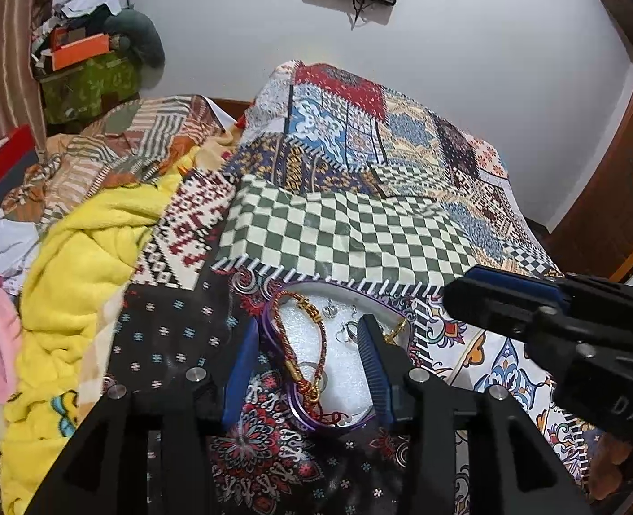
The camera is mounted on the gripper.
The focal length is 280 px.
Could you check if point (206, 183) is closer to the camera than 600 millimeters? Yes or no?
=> yes
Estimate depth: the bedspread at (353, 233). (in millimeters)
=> Looks like 251 millimeters.
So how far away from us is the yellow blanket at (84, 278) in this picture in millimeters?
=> I'd estimate 201 millimeters.
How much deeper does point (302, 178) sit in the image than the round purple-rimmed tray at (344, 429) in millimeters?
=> Around 272 millimeters, I think.
